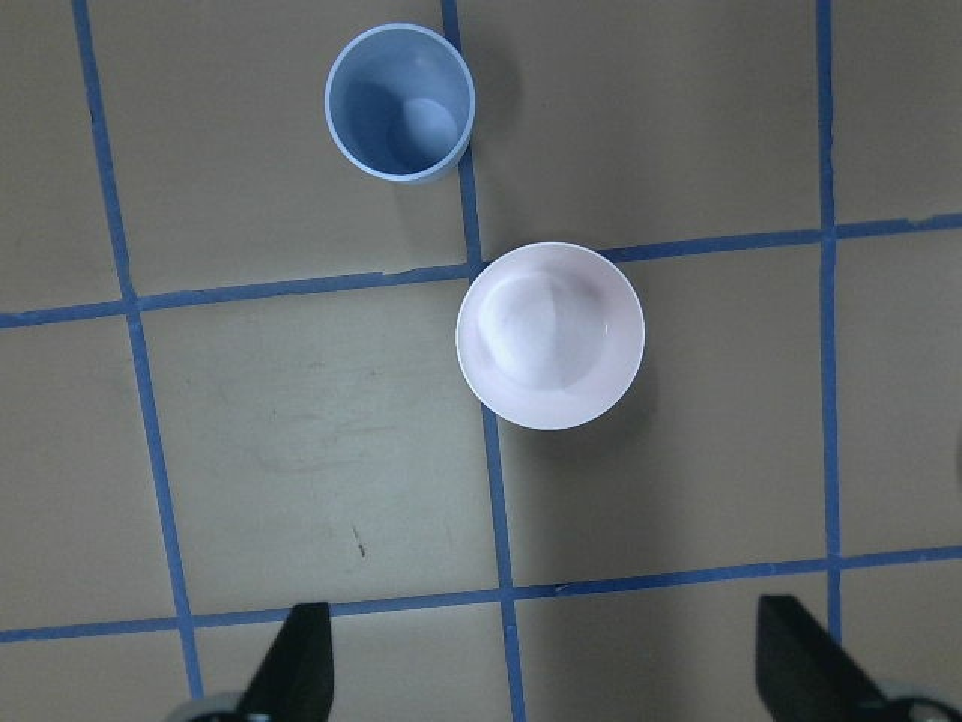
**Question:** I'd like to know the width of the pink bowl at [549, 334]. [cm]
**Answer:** ~12.3 centimeters

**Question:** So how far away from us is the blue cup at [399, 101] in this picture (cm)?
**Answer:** ~45.9 centimeters

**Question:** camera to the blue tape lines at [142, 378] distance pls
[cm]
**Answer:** ~49.2 centimeters

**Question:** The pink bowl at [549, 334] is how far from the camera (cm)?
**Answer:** ~48.4 centimeters

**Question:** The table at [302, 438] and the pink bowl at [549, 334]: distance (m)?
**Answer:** ~0.191 meters

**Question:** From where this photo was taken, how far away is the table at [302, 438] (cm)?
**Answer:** ~49.8 centimeters

